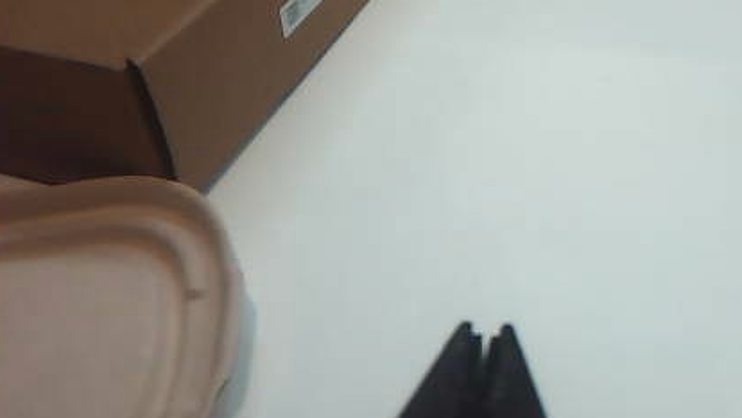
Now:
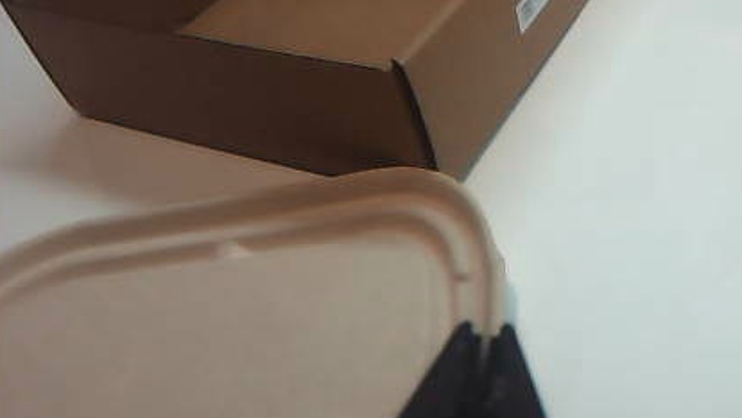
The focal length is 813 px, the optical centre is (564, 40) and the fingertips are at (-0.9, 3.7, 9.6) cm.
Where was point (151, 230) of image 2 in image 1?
out of view
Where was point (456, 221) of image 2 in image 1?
[191, 234]
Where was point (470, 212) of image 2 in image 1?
[208, 224]
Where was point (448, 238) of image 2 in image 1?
[182, 252]
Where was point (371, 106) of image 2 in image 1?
[102, 108]
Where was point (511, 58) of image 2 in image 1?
[272, 61]
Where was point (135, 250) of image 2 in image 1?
out of view
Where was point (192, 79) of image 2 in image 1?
out of view
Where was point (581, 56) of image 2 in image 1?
[351, 62]
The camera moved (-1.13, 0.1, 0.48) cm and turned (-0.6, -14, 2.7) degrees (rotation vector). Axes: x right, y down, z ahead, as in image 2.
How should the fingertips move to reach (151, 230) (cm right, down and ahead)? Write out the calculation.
In image 1: out of view, so can't triangulate
Estimated depth ≈ 29.3 cm
Right of the camera = (x - centre x) × depth / focal length = (151 - 564) × 29.3 / 813 = -14.9 cm
Down from the camera = (y - centre y) × depth / focal length = (230 - 40) × 29.3 / 813 = 6.8 cm
From the fingertips = (right, down, depth) - fingertips = (-14.9, 6.8, 29.3) - (-0.9, 3.7, 9.6) = (-14.0, 3.1, 19.7) cm
If I closed now, would that point be between the fingertips? no
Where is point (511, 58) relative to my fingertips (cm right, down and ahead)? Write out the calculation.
In image 1: (272, 61)
Lens distortion: small
Without the rotation = (272, 61) rotated by (0.6, 14, -2.7) degrees = (483, 60)
Disparity in x = 483 - 511 = -28 px
Pixels from centre = 483 - 564 = -81 px
Depth = (focal length × move right - pixels from centre × move ahead) / disparity = (813 × (-1.13) - (-81) × 0.48) / (-28) = (-918.69 - (-38.88)) / (-28) = -879.81 / (-28) = 31.4 cm
Right of the camera = (x - centre x) × depth / focal length = (511 - 564) × 31.4 / 813 = -2.0 cm
Down from the camera = (y - centre y) × depth / focal length = (58 - 40) × 31.4 / 813 = 0.7 cm
From the fingertips = (right, down, depth) - fingertips = (-2.0, 0.7, 31.4) - (-0.9, 3.7, 9.6) = (-1.1, -3.0, 21.8) cm
If I closed now, would that point be between the fingertips? no
